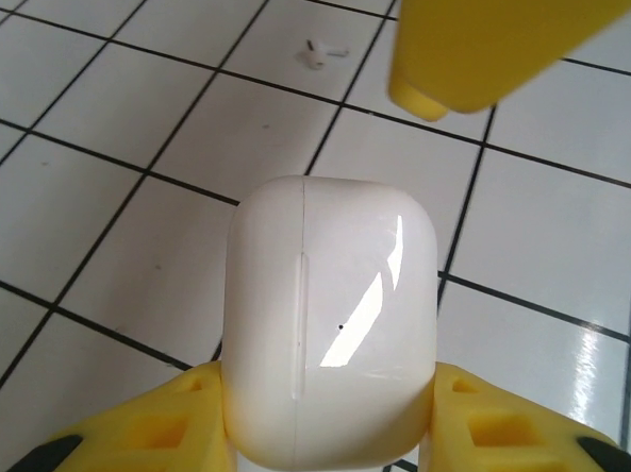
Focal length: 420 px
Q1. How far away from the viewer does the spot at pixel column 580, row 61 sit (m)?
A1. 0.308

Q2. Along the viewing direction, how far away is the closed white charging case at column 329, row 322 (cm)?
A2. 7.8

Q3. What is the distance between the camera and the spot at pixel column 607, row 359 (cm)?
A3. 21.4

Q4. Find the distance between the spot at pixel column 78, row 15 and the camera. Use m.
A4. 0.353

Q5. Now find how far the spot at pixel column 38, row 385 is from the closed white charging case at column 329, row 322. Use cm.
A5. 21.4

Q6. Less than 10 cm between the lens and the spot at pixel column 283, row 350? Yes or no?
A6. yes

